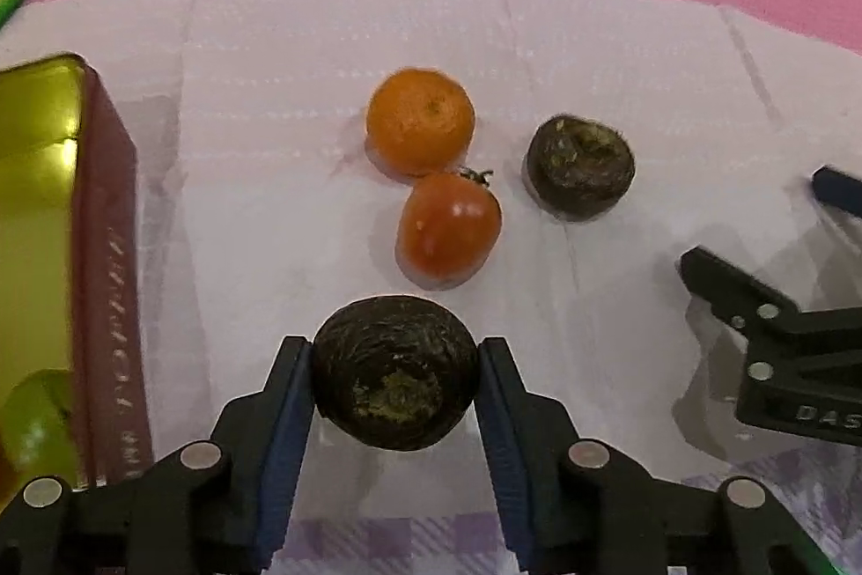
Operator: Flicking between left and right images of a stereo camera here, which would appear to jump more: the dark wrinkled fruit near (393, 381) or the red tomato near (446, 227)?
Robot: the dark wrinkled fruit
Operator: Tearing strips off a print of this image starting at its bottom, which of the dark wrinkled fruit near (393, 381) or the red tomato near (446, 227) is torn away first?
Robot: the dark wrinkled fruit
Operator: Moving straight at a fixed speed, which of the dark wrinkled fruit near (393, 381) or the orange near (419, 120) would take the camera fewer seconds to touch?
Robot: the dark wrinkled fruit
